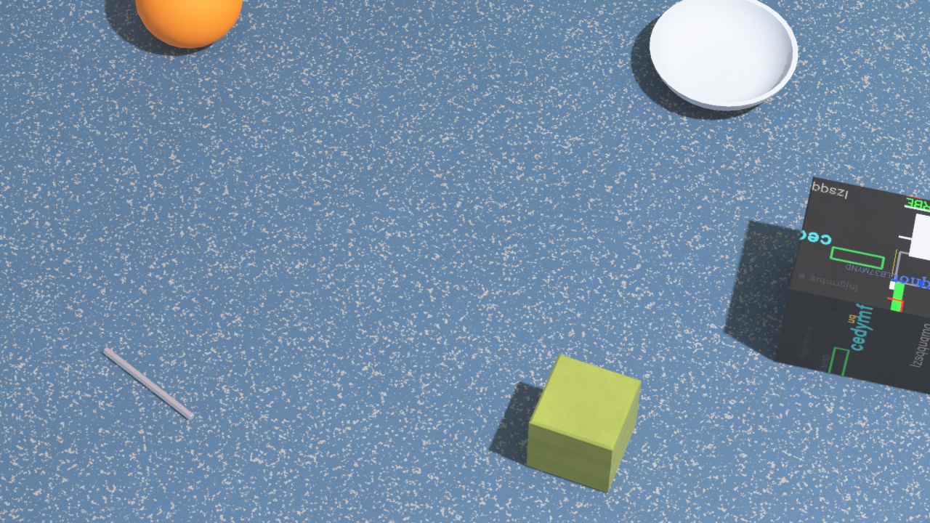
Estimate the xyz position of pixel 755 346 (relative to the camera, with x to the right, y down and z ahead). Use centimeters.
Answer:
(16.2, 4.8, 137.0)

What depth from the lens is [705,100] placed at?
4.729ft

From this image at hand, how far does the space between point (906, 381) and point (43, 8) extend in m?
0.570

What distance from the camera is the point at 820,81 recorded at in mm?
1481

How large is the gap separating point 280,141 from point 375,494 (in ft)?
0.809

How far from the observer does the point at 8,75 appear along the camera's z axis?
1.480 metres

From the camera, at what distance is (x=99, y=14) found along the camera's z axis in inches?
59.37

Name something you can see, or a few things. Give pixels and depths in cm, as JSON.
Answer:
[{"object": "block", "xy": [583, 423], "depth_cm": 128.6}]

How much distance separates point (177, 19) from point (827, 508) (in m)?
0.475

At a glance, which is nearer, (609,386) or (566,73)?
(609,386)

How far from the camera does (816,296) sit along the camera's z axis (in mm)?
1306

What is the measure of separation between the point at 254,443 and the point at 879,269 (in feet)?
1.143

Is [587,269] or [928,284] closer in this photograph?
[928,284]

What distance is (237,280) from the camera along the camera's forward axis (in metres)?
1.394

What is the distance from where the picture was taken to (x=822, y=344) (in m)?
1.340

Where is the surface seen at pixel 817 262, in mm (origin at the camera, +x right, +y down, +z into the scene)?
(188, 1, 1315)

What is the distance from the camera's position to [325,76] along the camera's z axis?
4.857 ft
